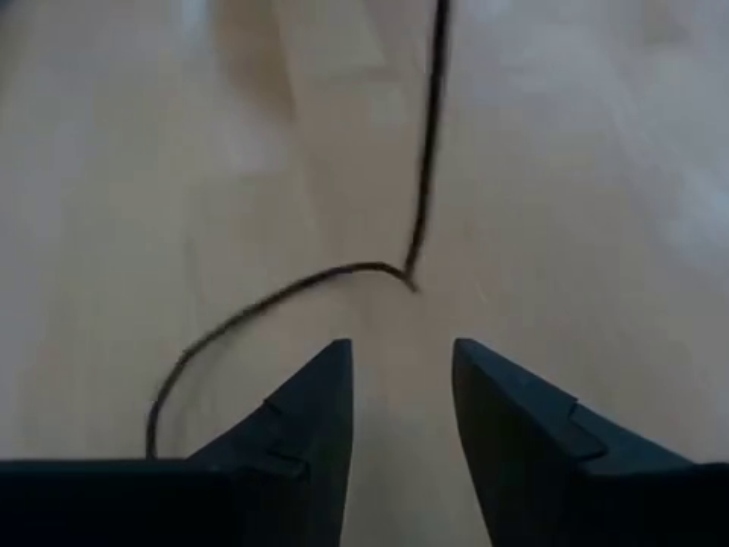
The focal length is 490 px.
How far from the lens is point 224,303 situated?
0.146m

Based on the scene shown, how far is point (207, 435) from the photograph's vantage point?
123mm

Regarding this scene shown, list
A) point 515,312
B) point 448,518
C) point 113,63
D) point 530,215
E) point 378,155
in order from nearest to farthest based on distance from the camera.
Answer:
1. point 448,518
2. point 515,312
3. point 530,215
4. point 378,155
5. point 113,63

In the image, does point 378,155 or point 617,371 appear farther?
point 378,155

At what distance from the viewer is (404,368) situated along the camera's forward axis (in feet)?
0.426

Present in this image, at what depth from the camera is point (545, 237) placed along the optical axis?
0.152 meters

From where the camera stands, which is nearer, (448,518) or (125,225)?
(448,518)

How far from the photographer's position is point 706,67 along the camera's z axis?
0.645 ft

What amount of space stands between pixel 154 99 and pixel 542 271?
0.571ft

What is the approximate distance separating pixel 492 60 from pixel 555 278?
0.374ft

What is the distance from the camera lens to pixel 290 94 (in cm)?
20.5

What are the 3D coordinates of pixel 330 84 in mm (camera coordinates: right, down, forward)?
(-14, -80, 208)

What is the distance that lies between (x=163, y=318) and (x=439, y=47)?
0.160m

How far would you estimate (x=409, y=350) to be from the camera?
0.133 m

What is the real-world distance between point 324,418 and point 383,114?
14.9 centimetres

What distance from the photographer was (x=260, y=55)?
0.739 feet

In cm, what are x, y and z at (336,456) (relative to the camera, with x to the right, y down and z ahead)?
(-0.5, 2.9, 7.9)

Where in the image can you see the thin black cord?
[426,169]
